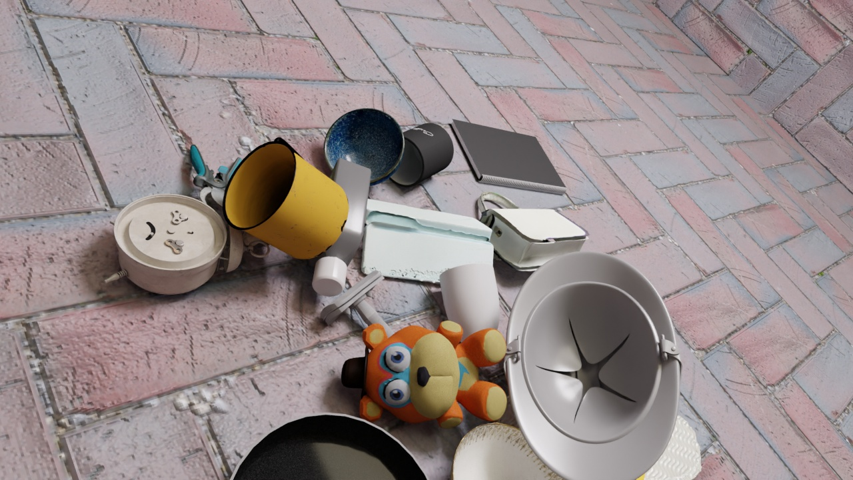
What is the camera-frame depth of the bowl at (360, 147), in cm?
87.2
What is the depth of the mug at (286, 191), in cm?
66.2
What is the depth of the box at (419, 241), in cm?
83.9
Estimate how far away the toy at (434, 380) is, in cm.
65.1
